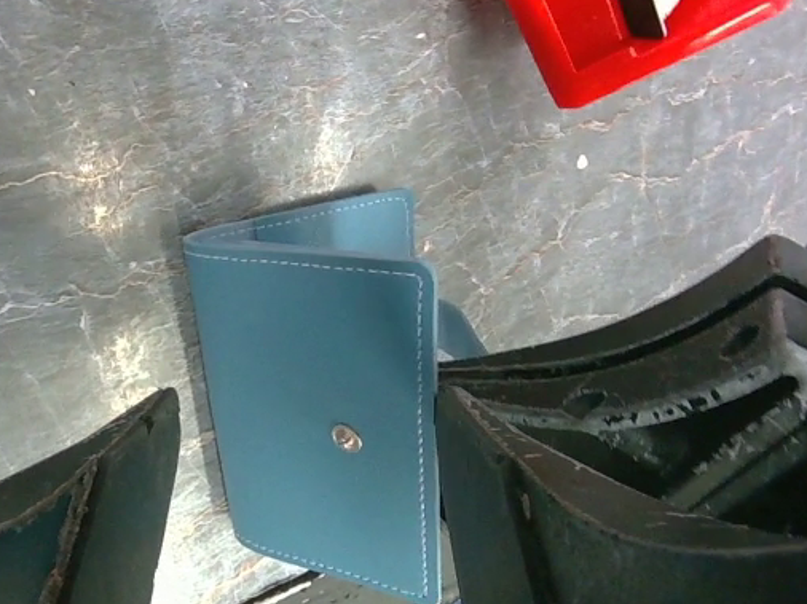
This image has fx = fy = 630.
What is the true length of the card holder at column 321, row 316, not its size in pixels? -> Around 11.7 centimetres, longest side.
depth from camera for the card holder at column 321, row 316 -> Roughly 15.9 centimetres from the viewpoint.
